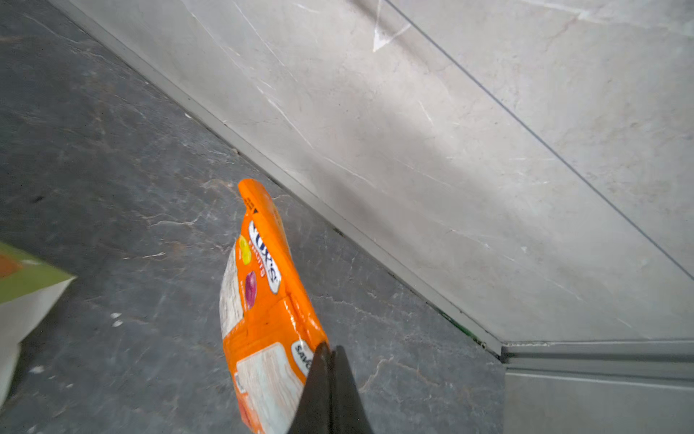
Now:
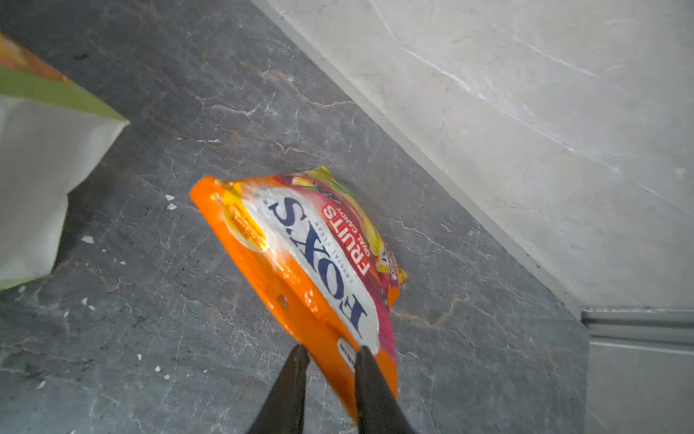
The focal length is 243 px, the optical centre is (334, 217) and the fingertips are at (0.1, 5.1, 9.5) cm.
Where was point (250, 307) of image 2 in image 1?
[189, 405]
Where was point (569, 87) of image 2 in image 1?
[439, 192]
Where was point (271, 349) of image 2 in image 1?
out of view
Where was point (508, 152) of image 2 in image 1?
[414, 230]
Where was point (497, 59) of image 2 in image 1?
[387, 170]
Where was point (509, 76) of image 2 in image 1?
[399, 181]
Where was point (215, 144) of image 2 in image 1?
[159, 257]
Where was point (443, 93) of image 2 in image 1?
[357, 187]
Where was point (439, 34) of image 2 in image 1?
[344, 150]
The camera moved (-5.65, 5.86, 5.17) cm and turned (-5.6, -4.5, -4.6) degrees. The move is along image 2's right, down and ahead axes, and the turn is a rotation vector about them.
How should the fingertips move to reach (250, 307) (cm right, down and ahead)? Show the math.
In image 1: (189, 405)
Lens distortion: small, but non-square pixels can throw off triangulation
Depth ~ 18.5 cm
Right of the camera ~ -6.4 cm
Down from the camera ~ 6.4 cm
From the fingertips = (right, down, depth) - fingertips = (-6.4, 6.4, 18.5) - (0.1, 5.1, 9.5) = (-6.5, 1.3, 9.0) cm
Between the fingers? no
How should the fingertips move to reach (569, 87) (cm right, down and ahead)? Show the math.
In image 1: (439, 192)
Lens distortion: small
Corrected for the turn = (439, 192) rotated by (5.6, 4.5, 4.6) degrees = (467, 176)
Parallax in x = 467 - 569 = -102 px
Pixels from centre = 467 - 334 = 133 px
Depth = (focal length * move right - pixels from centre * move ahead) / parallax = (243 * (-5.65) - 133 * 5.17) / (-102) = (-1372.95 - 687.61) / (-102) = -2060.56 / (-102) = 20.2 cm
Right of the camera ~ 19.6 cm
Down from the camera ~ -10.1 cm
From the fingertips = (right, down, depth) - fingertips = (19.6, -10.1, 20.2) - (0.1, 5.1, 9.5) = (19.5, -15.2, 10.7) cm
Between the fingers? no
